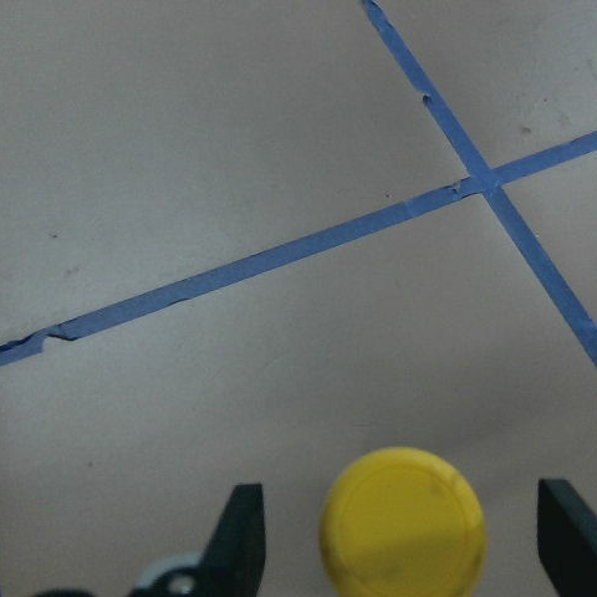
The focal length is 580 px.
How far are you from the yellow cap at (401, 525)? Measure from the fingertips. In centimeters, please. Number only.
2.9
